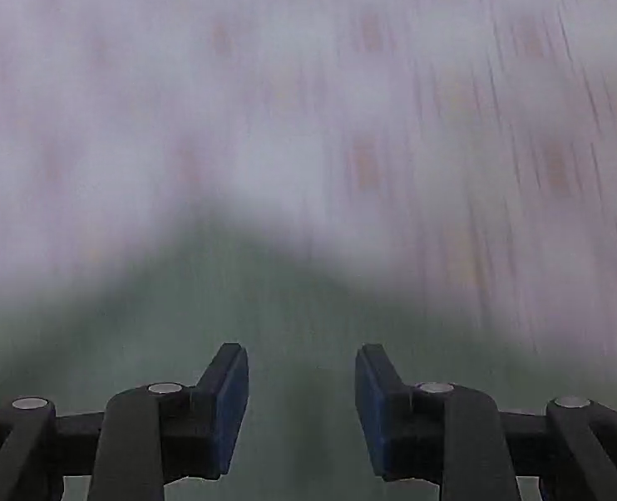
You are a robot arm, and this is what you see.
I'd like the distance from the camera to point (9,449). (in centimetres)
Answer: That's 7.6 cm.
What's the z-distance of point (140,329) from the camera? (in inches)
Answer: Roughly 8.5 in.
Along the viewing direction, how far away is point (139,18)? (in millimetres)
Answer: Around 321 mm.
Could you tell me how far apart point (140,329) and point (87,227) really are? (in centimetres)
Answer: Straight line: 5.5 cm.
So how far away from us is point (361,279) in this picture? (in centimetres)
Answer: 21.2 cm.
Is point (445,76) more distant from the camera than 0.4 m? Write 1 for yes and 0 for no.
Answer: 0
